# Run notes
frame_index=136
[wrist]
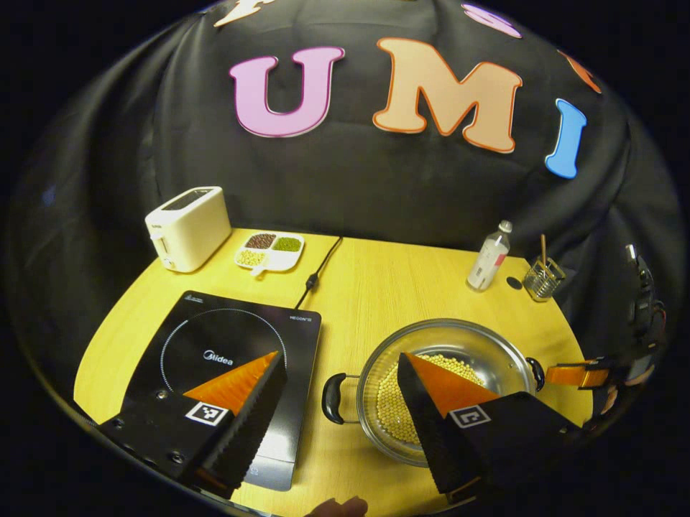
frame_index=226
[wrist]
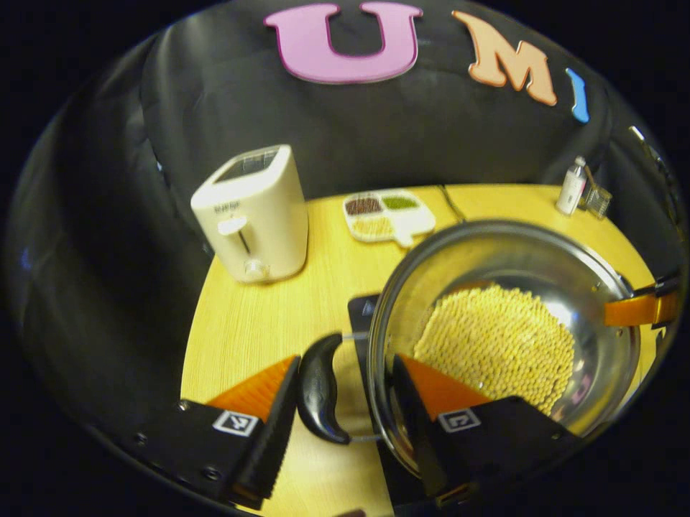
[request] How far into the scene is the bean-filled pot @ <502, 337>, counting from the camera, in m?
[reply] 0.171
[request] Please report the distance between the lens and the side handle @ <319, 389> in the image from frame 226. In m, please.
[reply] 0.108
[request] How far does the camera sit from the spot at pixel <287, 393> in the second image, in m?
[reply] 0.095
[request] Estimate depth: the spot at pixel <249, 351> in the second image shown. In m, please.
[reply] 0.248
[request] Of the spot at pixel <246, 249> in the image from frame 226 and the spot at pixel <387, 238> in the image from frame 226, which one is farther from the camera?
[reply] spot at pixel <387, 238> in the image from frame 226
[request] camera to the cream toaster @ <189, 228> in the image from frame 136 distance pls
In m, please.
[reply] 0.422
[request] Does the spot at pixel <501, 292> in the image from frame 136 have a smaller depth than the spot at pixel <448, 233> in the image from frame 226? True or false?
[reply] false
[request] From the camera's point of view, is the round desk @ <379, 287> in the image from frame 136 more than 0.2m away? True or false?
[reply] true
